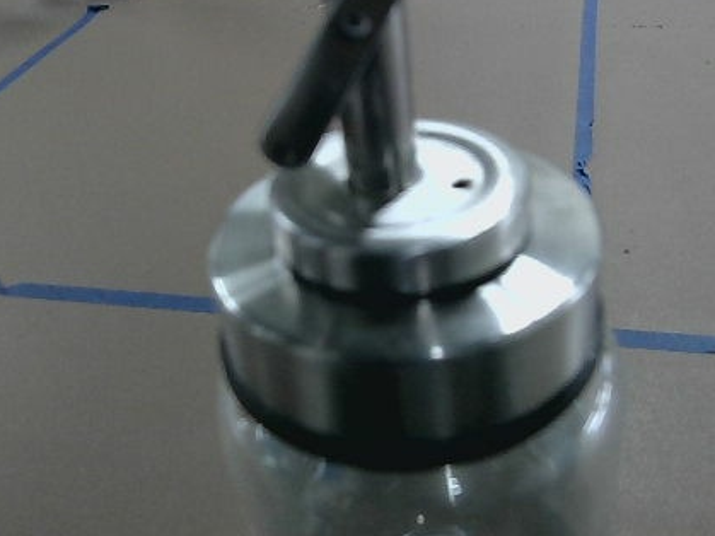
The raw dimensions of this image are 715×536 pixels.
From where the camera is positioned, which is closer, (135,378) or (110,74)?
(135,378)

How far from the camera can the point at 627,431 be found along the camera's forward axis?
27.6 centimetres

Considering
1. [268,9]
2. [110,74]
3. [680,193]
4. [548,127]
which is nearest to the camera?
[680,193]

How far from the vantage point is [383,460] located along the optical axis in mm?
95

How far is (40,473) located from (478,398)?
0.794 feet

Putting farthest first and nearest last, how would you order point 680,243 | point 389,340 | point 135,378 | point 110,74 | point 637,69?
point 110,74 > point 637,69 > point 680,243 > point 135,378 > point 389,340

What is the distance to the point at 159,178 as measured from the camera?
0.443 metres

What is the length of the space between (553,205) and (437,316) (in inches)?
1.02

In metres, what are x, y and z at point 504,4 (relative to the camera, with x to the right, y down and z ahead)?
(0.114, -0.204, 0.604)

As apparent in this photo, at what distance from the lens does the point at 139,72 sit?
559 mm

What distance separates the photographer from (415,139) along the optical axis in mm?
96

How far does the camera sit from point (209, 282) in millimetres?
367

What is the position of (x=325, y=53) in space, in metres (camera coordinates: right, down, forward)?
(-0.003, -0.023, 0.084)

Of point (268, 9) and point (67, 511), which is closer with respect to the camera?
point (67, 511)

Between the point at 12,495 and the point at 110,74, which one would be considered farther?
the point at 110,74

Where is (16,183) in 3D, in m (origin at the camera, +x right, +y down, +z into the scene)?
(-0.191, -0.047, 0.454)

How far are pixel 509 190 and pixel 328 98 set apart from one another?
0.025m

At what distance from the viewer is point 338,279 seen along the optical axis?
0.091 m

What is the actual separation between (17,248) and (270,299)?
13.66 inches

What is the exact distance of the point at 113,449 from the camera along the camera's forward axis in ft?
0.964

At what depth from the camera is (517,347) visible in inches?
3.52

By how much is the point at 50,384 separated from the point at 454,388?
0.272 m
